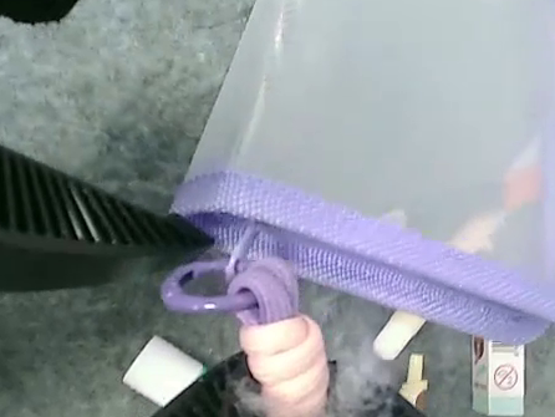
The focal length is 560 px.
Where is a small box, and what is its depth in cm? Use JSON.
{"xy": [498, 364], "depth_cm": 22.9}
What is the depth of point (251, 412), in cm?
11.3
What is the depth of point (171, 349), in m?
0.204
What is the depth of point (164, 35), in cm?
22.7
